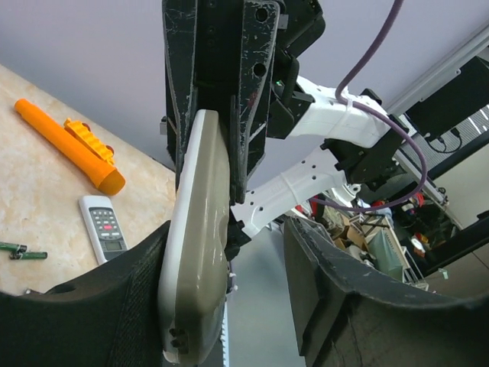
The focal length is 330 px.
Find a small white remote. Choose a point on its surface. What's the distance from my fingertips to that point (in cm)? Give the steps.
Where the fingertips would meet: at (234, 226), depth ~ 14.9 cm
Small white remote: at (102, 223), depth ~ 54.4 cm
Ahead = object depth - fingertip depth = 54.4 - 14.9 = 39.5 cm
Right of the fingertips ~ -21.9 cm
Down from the fingertips ~ 4.7 cm
Straight-line distance = sqrt(ahead**2 + right**2 + down**2) = sqrt(39.5**2 + (-21.9)**2 + 4.7**2) = 45.4 cm
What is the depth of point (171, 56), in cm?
19.6
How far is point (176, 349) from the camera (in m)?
0.104
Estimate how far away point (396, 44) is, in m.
0.726
